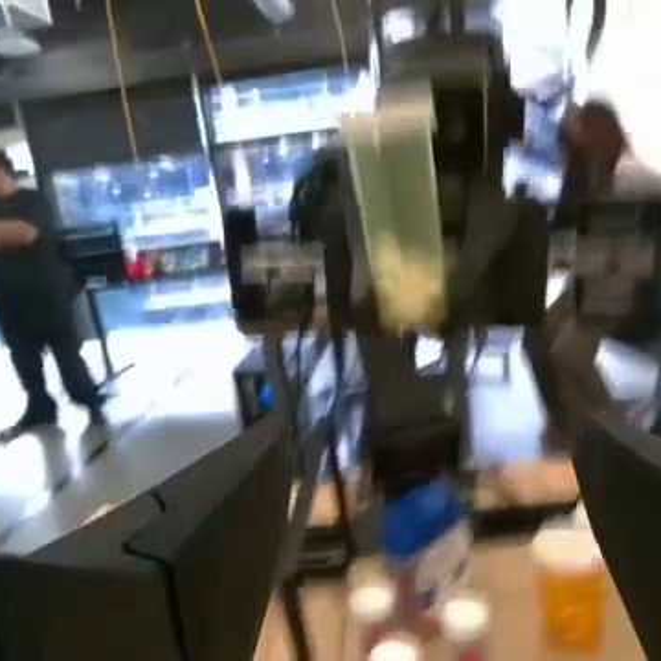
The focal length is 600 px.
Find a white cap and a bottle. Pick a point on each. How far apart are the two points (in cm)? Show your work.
White cap: pixel (467, 608), depth ≈ 33.7 cm
Bottle: pixel (373, 597), depth ≈ 36.0 cm
Gap in the image plane ≈ 5.3 cm
Depth gap = 36.0 - 33.7 = 2.3 cm
Distance = sqrt(gap in the image plane^2 + depth gap^2) = sqrt(5.3^2 + 2.3^2) = 5.8 cm
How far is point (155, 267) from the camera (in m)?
4.067
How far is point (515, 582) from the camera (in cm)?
44.6
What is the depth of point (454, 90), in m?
0.245
